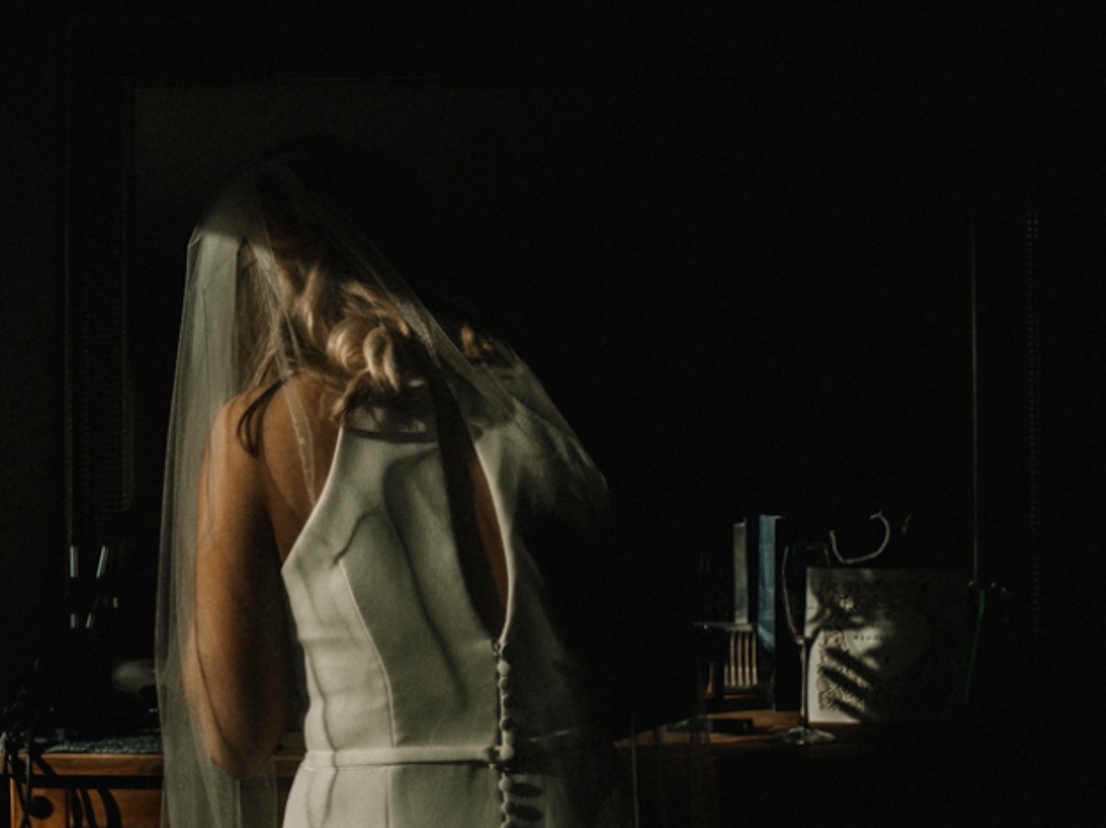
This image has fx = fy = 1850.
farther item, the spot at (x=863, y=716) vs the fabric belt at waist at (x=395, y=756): the spot at (x=863, y=716)
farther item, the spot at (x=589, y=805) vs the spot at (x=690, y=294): the spot at (x=690, y=294)
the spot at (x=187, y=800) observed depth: 7 feet
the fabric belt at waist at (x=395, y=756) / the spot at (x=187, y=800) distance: 1 foot
